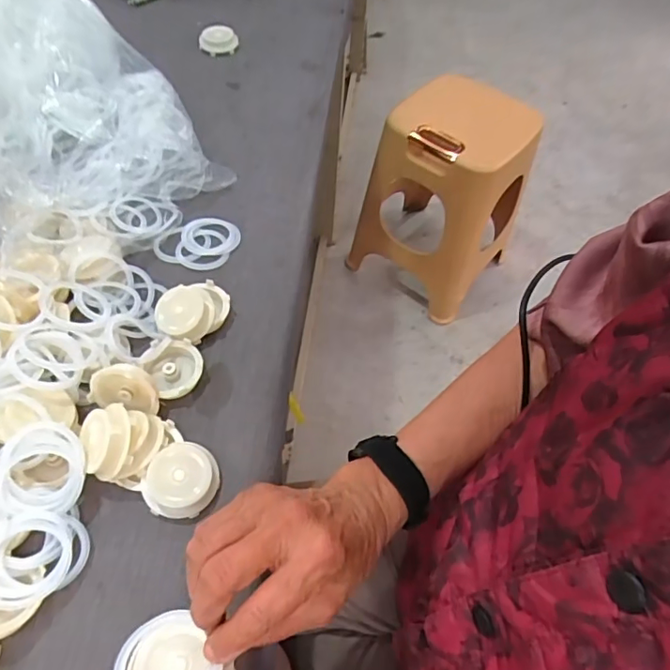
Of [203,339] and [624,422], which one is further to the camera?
[203,339]

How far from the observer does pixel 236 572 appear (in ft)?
0.892

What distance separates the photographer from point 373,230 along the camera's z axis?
1.378 meters

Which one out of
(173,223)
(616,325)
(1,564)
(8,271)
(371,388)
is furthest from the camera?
(371,388)

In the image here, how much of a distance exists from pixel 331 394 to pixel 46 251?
0.819 metres

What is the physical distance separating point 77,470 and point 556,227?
5.260 ft

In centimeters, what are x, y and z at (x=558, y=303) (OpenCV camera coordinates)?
(15.6, -2.2, 36.5)

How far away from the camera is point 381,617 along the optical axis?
504mm

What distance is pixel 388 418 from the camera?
1.249 m

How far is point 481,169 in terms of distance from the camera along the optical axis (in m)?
1.071

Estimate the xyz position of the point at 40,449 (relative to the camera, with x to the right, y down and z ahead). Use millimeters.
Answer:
(-217, 85, 387)

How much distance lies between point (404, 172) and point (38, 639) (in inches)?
41.92

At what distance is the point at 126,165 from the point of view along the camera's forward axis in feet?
2.016

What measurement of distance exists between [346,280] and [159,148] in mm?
897

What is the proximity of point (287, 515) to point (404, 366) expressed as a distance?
1.057m

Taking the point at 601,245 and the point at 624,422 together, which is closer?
the point at 624,422

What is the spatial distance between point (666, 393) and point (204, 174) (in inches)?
21.04

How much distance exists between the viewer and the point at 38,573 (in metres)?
0.371

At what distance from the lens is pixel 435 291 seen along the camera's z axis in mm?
1367

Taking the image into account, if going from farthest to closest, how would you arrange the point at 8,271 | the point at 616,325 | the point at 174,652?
the point at 8,271 > the point at 174,652 > the point at 616,325

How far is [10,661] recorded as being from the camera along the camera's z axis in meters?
0.350

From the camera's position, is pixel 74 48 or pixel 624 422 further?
pixel 74 48

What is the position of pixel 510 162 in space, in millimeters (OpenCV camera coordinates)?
(371, -365, 1110)
